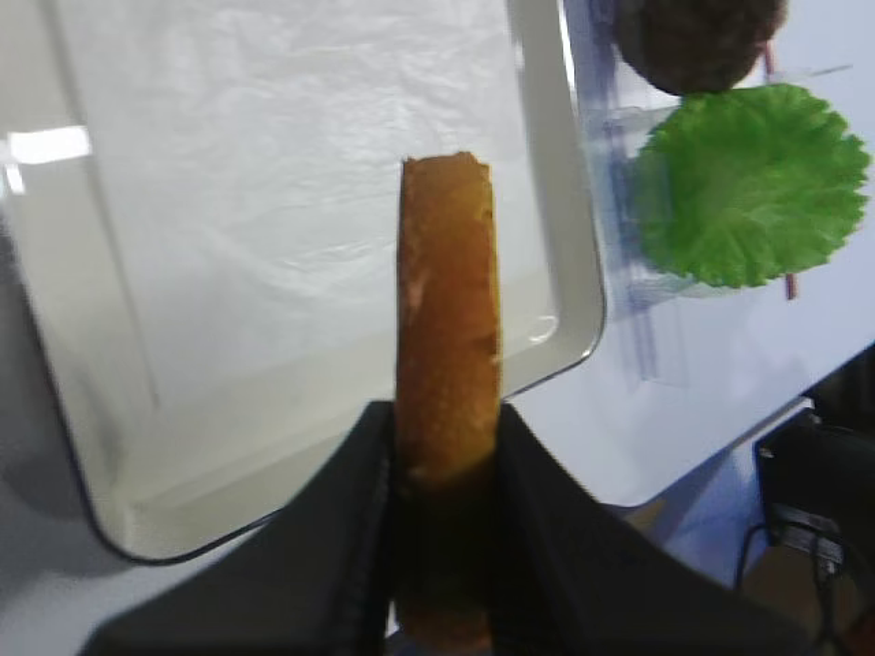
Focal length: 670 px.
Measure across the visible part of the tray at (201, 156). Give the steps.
Physical size: about 25.3 cm
Edges: (26, 289), (591, 212)
Size in the image = sqrt((591 - 26)^2 + (289 - 212)^2) = 570 px
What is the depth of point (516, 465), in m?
0.092
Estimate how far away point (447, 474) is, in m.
0.097
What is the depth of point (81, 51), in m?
0.240
